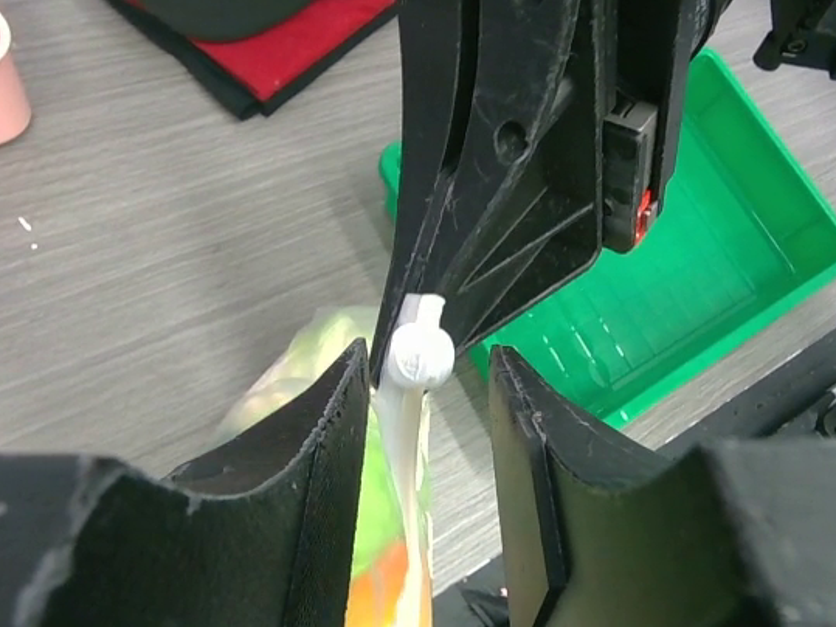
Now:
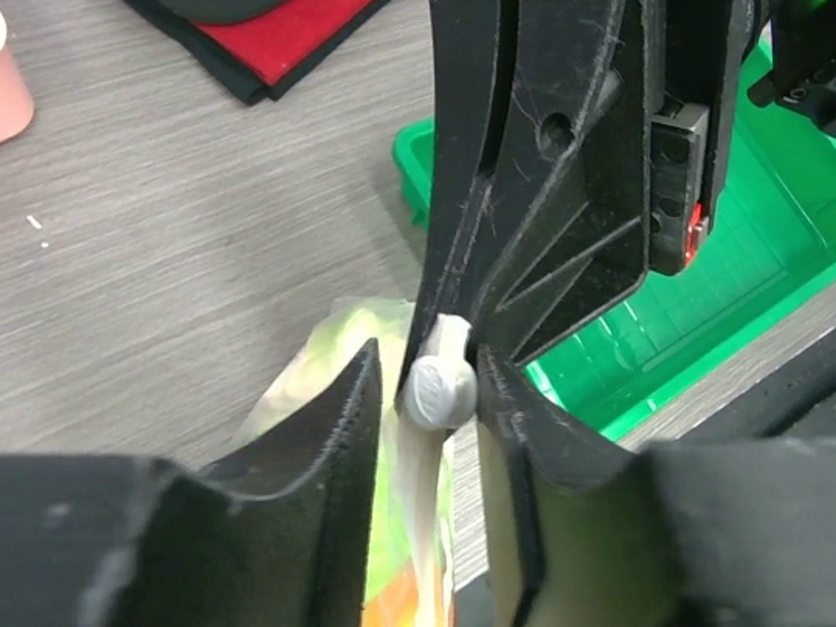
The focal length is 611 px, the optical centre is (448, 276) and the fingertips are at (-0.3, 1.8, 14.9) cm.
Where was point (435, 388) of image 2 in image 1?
[415, 351]
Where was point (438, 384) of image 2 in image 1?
[417, 347]
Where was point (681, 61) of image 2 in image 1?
[635, 61]
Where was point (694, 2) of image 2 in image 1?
[647, 10]
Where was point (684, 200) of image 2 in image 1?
[633, 192]
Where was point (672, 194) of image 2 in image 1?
[622, 185]
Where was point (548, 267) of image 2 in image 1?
[507, 252]
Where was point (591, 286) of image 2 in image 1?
[549, 263]
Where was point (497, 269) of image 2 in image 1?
[458, 259]
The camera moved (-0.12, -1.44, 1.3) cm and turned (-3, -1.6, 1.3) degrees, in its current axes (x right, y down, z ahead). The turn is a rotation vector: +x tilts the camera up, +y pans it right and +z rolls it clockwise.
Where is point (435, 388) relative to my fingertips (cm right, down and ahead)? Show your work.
In image 1: (415, 351)
Lens distortion: small
Without the rotation = (415, 351) rotated by (3, 1.6, -1.3) degrees = (434, 319)
Parallax in y = 319 - 388 = -69 px
Pixels from centre = 319 - 276 = 43 px
Depth = (focal length * move down - pixels from centre * move ahead) / parallax = (611 * (-1.44) - 43 * 1.3) / (-69) = (-879.84 - 55.9) / (-69) = -935.74 / (-69) = 13.6 cm
Right of the camera = (x - centre x) * depth / focal length = (435 - 448) * 13.6 / 611 = -0.3 cm
Down from the camera = (y - centre y) * depth / focal length = (388 - 276) * 13.6 / 611 = 2.5 cm
From the fingertips = (right, down, depth) - fingertips = (-0.3, 2.5, 13.6) - (-0.3, 1.8, 14.9) = (0.0, 0.7, -1.3) cm
Would closing now pinch that exact spot? yes
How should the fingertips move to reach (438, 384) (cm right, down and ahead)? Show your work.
In image 1: (417, 347)
Lens distortion: small
Without the rotation = (417, 347) rotated by (3, 1.6, -1.3) degrees = (435, 315)
Parallax in y = 315 - 384 = -69 px
Pixels from centre = 315 - 276 = 39 px
Depth = (focal length * move down - pixels from centre * move ahead) / parallax = (611 * (-1.44) - 39 * 1.3) / (-69) = (-879.84 - 50.7) / (-69) = -930.54 / (-69) = 13.5 cm
Right of the camera = (x - centre x) * depth / focal length = (438 - 448) * 13.5 / 611 = -0.2 cm
Down from the camera = (y - centre y) * depth / focal length = (384 - 276) * 13.5 / 611 = 2.4 cm
From the fingertips = (right, down, depth) - fingertips = (-0.2, 2.4, 13.5) - (-0.3, 1.8, 14.9) = (0.1, 0.6, -1.4) cm
Would closing now pinch that exact spot? yes
